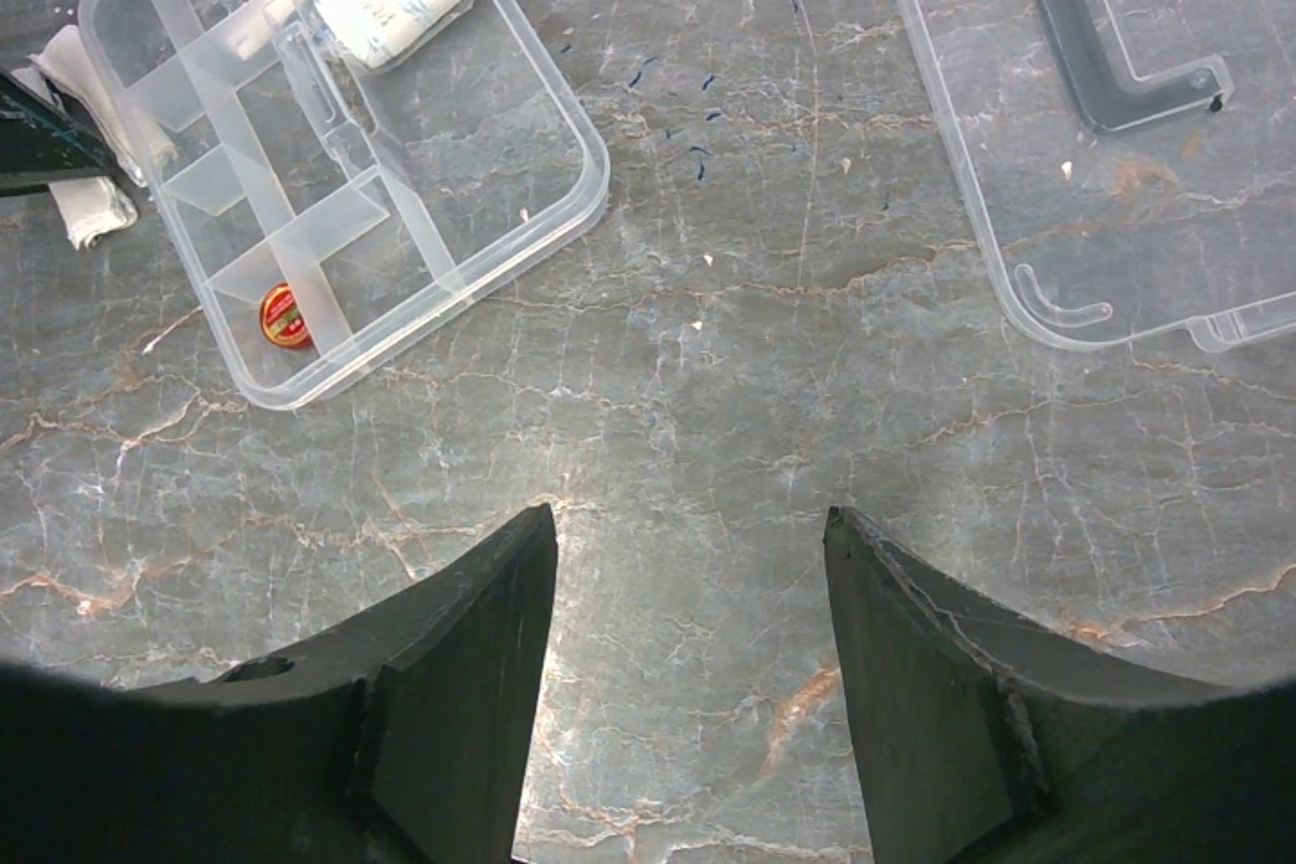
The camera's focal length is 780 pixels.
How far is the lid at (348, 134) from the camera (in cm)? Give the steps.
Physical span ≈ 17.1 cm
Edges: (164, 216), (542, 49)
Span in the image = √((542 − 164)² + (216 − 49)²) = 413 px
Distance from the camera = focal length × physical span ÷ span in the image = 780 × 17.1 ÷ 413 = 32.3 cm
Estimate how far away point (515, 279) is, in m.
0.288
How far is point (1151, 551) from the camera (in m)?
0.239
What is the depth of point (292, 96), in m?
0.316
